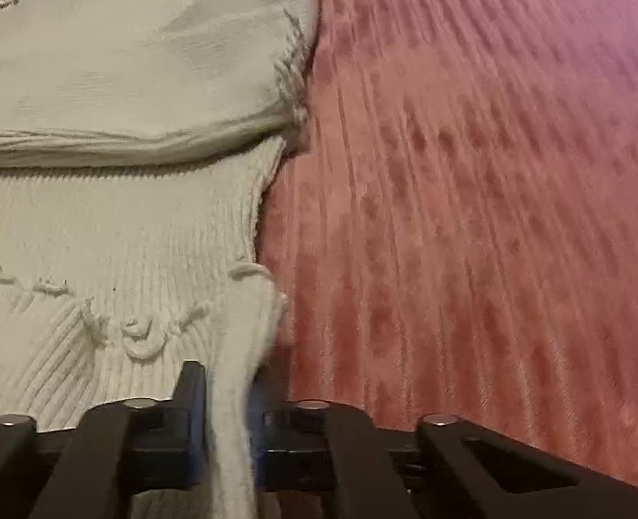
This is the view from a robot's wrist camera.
- I want to know how far the spot at (476, 173) is from the camera. No need to be exact. Tell me briefly.
- Estimated at 230 millimetres.
- I want to know how far the spot at (467, 455) is from the camera. No need to be exact. Tell me briefly.
- Estimated at 81 millimetres.
- I want to know how far the spot at (352, 328) is from the camera. No need to be exact. Tell me briefly.
- Estimated at 191 millimetres.
